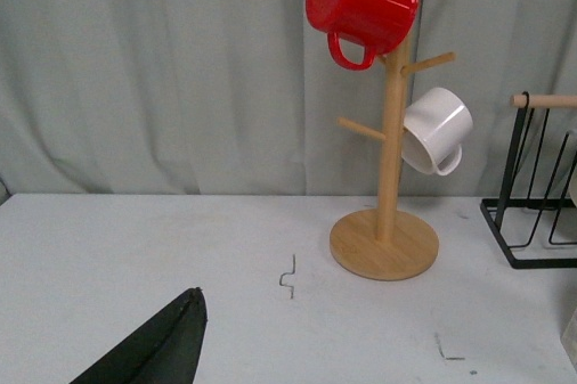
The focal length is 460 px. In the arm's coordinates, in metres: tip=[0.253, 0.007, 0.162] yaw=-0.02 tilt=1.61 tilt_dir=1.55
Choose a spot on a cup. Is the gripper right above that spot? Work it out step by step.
Cup: at (437, 122)
Spot straight below the gripper: below the picture
Gap right in the picture ≈ 0.093 m
Gap up in the picture ≈ 0.369 m
Picture right, in the arm's axes = (cos(yaw), sin(yaw)) = (cos(-0.02), sin(-0.02)) = (1.000, -0.020)
Picture up, in the arm's axes = (-sin(yaw), cos(yaw)) = (0.020, 1.000)
Move = gap right × picture right + gap up × picture up = 0.093 × (1.000, -0.020) + 0.369 × (0.020, 1.000) = (0.100, 0.367) m
New position = tip + move = (0.253, 0.007) + (0.100, 0.367) = (0.353, 0.374) m
Length of the move = √(0.100² + 0.367²) = 0.380 m
Lined up (within 0.02 m)? 0.380 ≥ 0.02, so no
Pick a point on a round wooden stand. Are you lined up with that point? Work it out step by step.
Round wooden stand: at (396, 259)
Spot straight below the gripper: below the picture
Gap right in the picture ≈ 0.059 m
Gap up in the picture ≈ 0.333 m
Picture right, in the arm's axes = (cos(yaw), sin(yaw)) = (cos(-0.02), sin(-0.02)) = (1.000, -0.020)
Picture up, in the arm's axes = (-sin(yaw), cos(yaw)) = (0.020, 1.000)
Move = gap right × picture right + gap up × picture up = 0.059 × (1.000, -0.020) + 0.333 × (0.020, 1.000) = (0.066, 0.332) m
New position = tip + move = (0.253, 0.007) + (0.066, 0.332) = (0.319, 0.339) m
Length of the move = √(0.066² + 0.332²) = 0.338 m
Lined up (within 0.02 m)? 0.338 ≥ 0.02, so no
